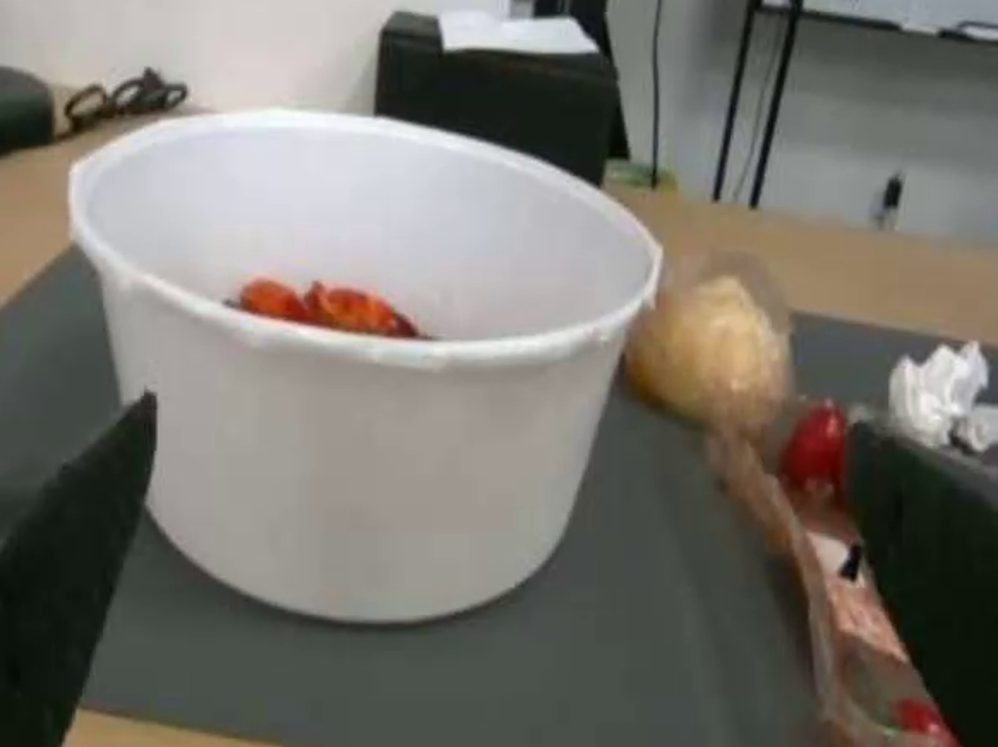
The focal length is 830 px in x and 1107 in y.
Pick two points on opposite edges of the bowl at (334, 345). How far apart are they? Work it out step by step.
Physical size ~ 21.6 cm
Opposite edges: (270, 603), (391, 121)
Size in pixels = sqrt((391 - 270)**2 + (603 - 121)**2) = 497 px
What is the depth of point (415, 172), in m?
0.418
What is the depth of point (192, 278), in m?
0.380
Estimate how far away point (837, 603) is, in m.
0.307
